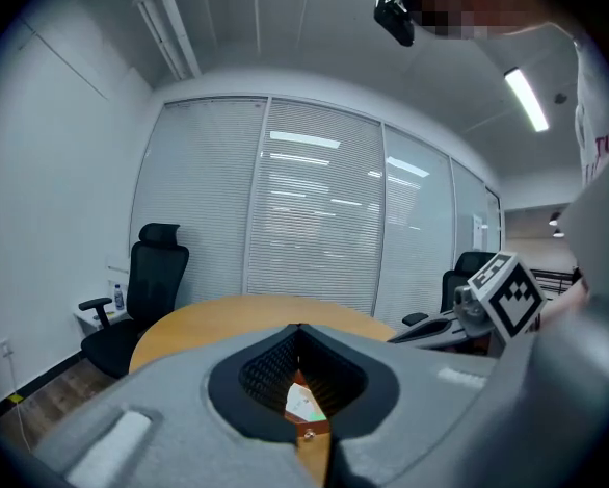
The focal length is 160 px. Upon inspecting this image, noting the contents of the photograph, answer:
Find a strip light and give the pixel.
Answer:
(523, 98)

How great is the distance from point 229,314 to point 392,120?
2.27 metres

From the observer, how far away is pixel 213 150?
107.4 centimetres

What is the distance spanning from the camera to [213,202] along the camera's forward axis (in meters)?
1.08

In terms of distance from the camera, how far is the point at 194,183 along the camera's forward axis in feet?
3.45

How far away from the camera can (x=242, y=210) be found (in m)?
1.12

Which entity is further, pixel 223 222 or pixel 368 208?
pixel 368 208

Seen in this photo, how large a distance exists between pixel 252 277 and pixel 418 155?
2.08m

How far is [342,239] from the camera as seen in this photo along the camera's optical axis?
4.049ft

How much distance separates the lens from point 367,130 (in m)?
1.29

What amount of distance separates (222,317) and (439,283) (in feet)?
6.72

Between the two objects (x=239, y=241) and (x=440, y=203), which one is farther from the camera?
(x=440, y=203)

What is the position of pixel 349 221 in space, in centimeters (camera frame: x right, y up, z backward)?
(36.8, 18.7, -124.5)

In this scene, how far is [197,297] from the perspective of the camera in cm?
106.0

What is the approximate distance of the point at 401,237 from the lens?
4.346 ft

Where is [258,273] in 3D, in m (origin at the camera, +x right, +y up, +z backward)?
(-0.344, -0.217, -1.127)

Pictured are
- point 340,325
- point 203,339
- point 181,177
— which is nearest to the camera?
point 203,339

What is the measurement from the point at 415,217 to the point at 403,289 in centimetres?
71.1
